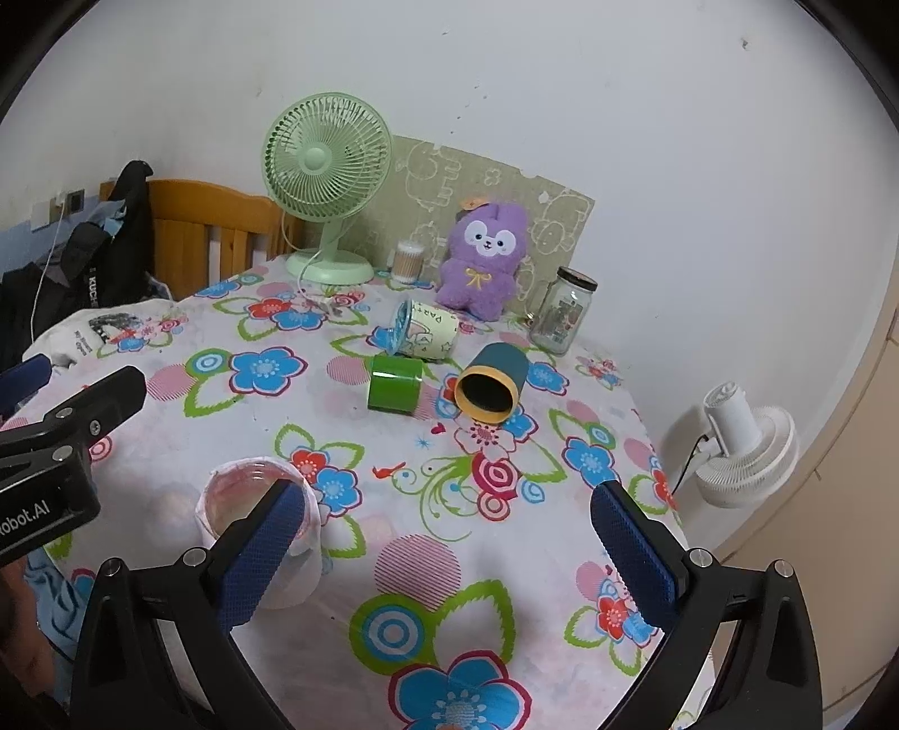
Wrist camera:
Input: Which object is smaller, the green cup or the purple plush toy, in terms of real physical size?
Output: green cup
Input: left or right: which way does the green cup go to reach the white fan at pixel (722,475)?
Output: right
Input: So if the purple plush toy at pixel (488,244) were to go to where the white fan at pixel (722,475) is, what's that move in the camera's left/right, up/down and forward/back? [mm]
Output: right by 522; down by 437; back by 10
Input: To get the green cup over to the white fan, would it have to move closer to the camera or farther from the camera?
Output: farther
Input: Picture-wise, does getting the purple plush toy to the green cup require moving it down or up?
Output: down
